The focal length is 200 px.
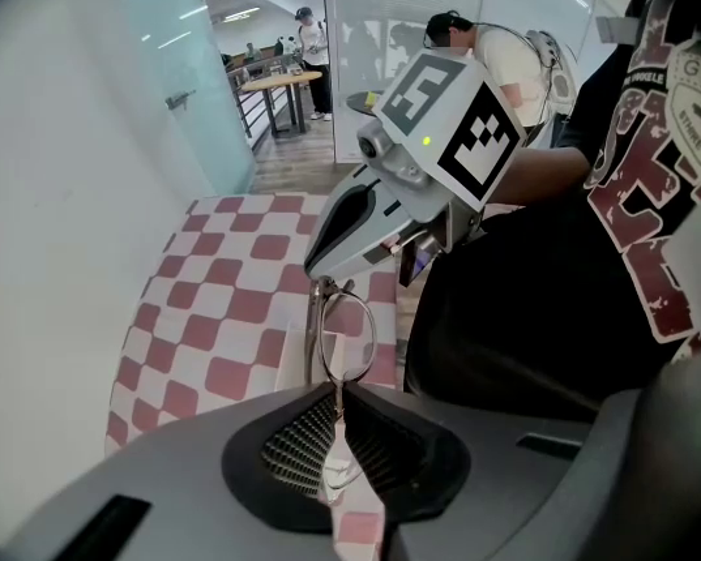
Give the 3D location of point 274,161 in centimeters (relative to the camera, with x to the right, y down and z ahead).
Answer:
(-86.7, -141.6, 202.5)

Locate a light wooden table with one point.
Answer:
(280, 81)

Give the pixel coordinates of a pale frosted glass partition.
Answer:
(202, 68)

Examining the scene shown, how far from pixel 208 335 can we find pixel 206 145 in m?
1.46

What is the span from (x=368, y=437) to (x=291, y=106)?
3.59m

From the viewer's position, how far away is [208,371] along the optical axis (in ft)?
0.92

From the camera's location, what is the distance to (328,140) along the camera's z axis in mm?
2265

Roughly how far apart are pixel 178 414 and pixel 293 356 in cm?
26.0

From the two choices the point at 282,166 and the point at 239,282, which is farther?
the point at 282,166

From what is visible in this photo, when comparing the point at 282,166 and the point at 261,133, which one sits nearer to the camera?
the point at 282,166

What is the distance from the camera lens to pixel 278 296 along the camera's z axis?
1.158 feet

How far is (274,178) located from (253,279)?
1.93 meters

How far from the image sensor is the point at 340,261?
0.406 ft

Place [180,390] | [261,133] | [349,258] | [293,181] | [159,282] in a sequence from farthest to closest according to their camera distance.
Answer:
[261,133]
[293,181]
[159,282]
[180,390]
[349,258]

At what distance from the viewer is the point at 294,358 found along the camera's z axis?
265 mm

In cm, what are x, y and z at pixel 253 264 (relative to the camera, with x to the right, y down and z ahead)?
(-20.2, -3.5, 38.6)

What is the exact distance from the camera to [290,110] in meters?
2.38

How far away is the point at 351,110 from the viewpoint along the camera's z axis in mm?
1469

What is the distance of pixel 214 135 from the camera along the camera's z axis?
1087 millimetres
